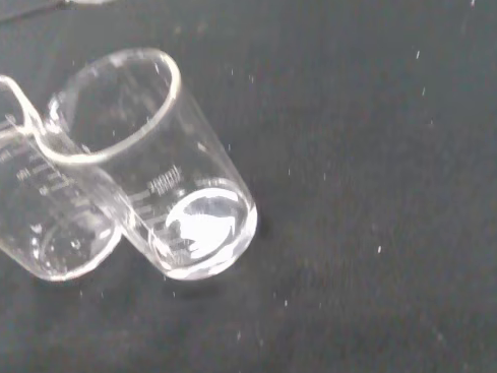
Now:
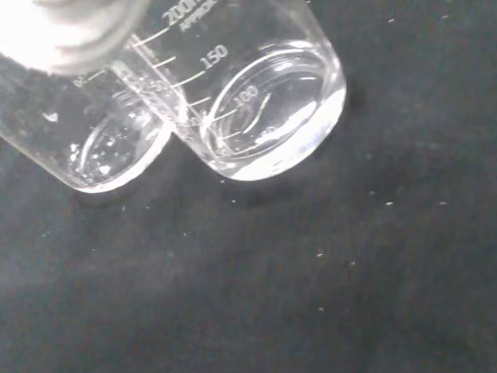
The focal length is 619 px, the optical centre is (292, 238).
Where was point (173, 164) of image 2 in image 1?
[122, 261]
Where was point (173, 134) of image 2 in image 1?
[123, 237]
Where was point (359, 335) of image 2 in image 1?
out of view
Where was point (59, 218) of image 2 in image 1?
[23, 298]
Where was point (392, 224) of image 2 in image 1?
[288, 317]
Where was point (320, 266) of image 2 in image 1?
[239, 344]
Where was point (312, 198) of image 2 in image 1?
[233, 296]
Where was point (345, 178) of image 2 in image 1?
[256, 283]
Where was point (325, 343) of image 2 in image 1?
out of view
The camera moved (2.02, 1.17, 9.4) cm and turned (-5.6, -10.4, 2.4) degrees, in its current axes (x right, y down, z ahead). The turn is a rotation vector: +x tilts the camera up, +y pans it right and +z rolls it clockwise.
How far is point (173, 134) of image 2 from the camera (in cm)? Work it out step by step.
In image 1: (123, 237)
Lens distortion: small
With the camera's turn undone = (123, 237) rotated by (5.6, 10.4, -2.4) degrees = (238, 182)
Parallax in x = 238 - 173 = 65 px
Pixels from centre = 238 - 292 = -54 px
Depth = (focal length · move right - pixels from centre · move ahead) / parallax = (619 · 2.02 - (-54) · 9.4) / 65 = (1250.38 - (-507.6)) / 65 = 1757.98 / 65 = 27.0 cm
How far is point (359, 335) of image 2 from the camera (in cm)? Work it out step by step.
In image 1: out of view, so can't triangulate
Depth ≈ 17.2 cm
